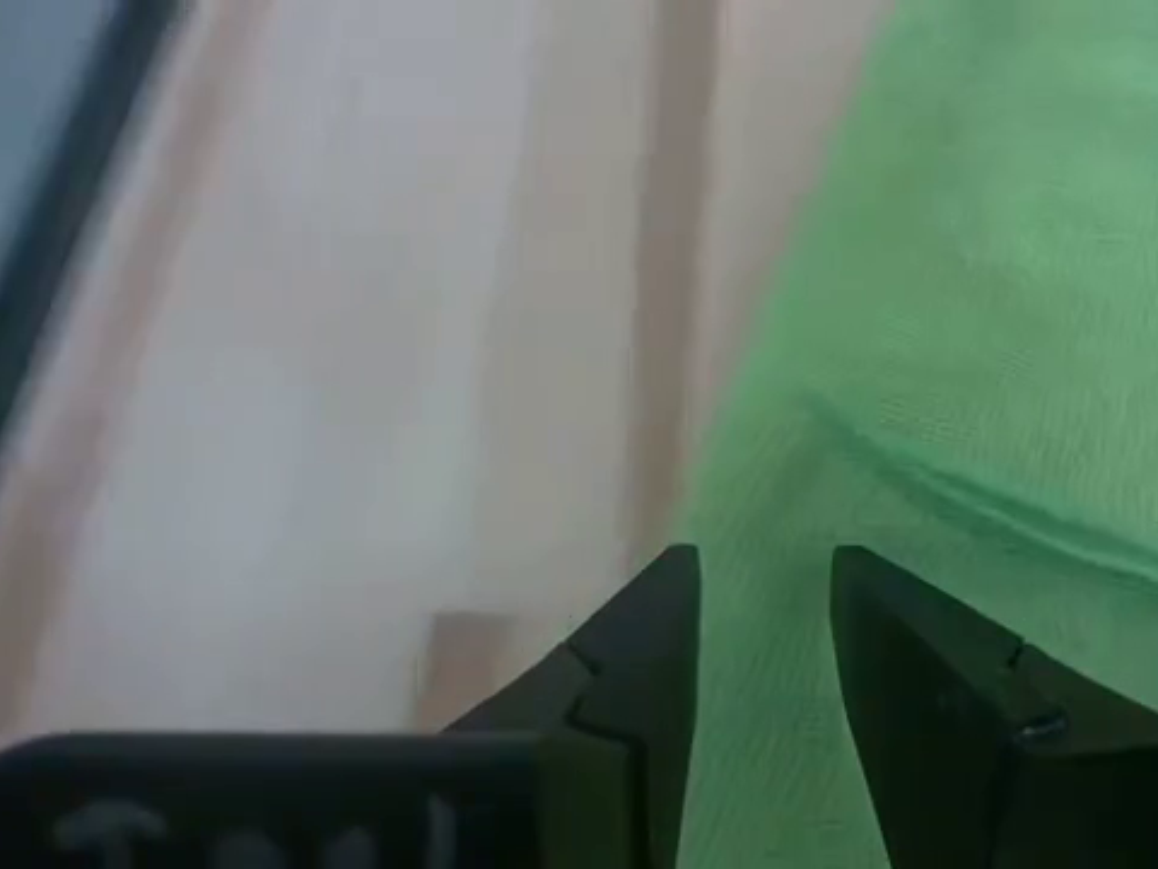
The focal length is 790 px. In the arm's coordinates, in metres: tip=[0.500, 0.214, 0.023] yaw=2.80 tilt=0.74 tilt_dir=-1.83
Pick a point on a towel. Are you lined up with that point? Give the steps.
Towel: pixel (1074, 363)
Going straight down, the gripper lands at: (760, 608)
Offset right in the image ≈ 0.060 m
Offset up in the image ≈ 0.045 m
Image right, in the arm's axes = (cos(yaw), sin(yaw)) = (cos(2.80), sin(2.80)) = (-0.942, 0.335)
Image up, in the arm's axes = (-sin(yaw), cos(yaw)) = (-0.335, -0.942)
Move = offset right × image right + offset up × image up = 0.060 × (-0.942, 0.335) + 0.045 × (-0.335, -0.942) = (-0.072, -0.022) m
Target = tip + move = (0.500, 0.214) + (-0.072, -0.022) = (0.428, 0.192) m
Distance to move = √((-0.072)² + (-0.022)²) = 0.075 m
Lined up (within 0.02 m)? 0.075 ≥ 0.02, so no
